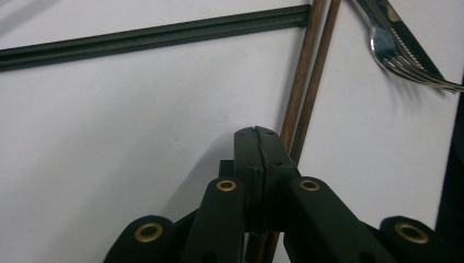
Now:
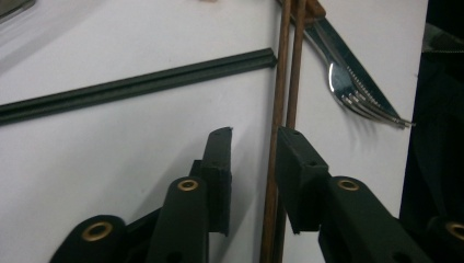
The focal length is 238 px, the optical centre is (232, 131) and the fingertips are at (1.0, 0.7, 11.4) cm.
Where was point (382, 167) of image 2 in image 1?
[426, 133]
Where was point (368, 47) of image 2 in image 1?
[414, 10]
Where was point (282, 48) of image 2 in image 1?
[316, 8]
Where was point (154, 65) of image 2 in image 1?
[186, 15]
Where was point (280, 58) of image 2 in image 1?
[313, 19]
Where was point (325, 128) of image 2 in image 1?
[365, 91]
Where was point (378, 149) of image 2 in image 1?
[421, 115]
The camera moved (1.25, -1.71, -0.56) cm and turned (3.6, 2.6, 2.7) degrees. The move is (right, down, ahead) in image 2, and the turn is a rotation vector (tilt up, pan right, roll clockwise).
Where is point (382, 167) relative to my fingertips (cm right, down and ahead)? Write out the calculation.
Match in image 1: (426, 133)
Lens distortion: small
Corrected for the turn = (426, 133) rotated by (-3.6, -2.6, -2.7) degrees = (409, 139)
Parallax in y = 139 - 167 = -28 px
Pixels from centre = 139 - 131 = 8 px
Depth = (focal length × move down - pixels from centre × move ahead) / parallax = (238 × (-1.71) - 8 × (-0.56)) / (-28) = (-406.98 - (-4.48)) / (-28) = -402.5 / (-28) = 14.4 cm
Right of the camera = (x - centre x) × depth / focal length = (382 - 232) × 14.4 / 238 = 9.1 cm
Down from the camera = (y - centre y) × depth / focal length = (167 - 131) × 14.4 / 238 = 2.2 cm
Offset = (right, down, depth) - fingertips = (9.1, 2.2, 14.4) - (1.0, 0.7, 11.4) = (8.1, 1.5, 3.0) cm
Between the fingers? no
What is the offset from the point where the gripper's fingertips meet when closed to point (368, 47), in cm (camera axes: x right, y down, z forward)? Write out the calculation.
Match in image 1: (414, 10)
Lens distortion: small
Corrected for the turn = (414, 10) rotated by (-3.6, -2.6, -2.7) degrees = (387, 24)
Parallax in y = 24 - 47 = -23 px
Pixels from centre = 24 - 131 = -107 px
Depth = (focal length × move down - pixels from centre × move ahead) / parallax = (238 × (-1.71) - (-107) × (-0.56)) / (-23) = (-406.98 - 59.92) / (-23) = -466.9 / (-23) = 20.3 cm
Right of the camera = (x - centre x) × depth / focal length = (368 - 232) × 20.3 / 238 = 11.6 cm
Down from the camera = (y - centre y) × depth / focal length = (47 - 131) × 20.3 / 238 = -7.2 cm
Offset = (right, down, depth) - fingertips = (11.6, -7.2, 20.3) - (1.0, 0.7, 11.4) = (10.6, -7.9, 8.9) cm
Between the fingers? no
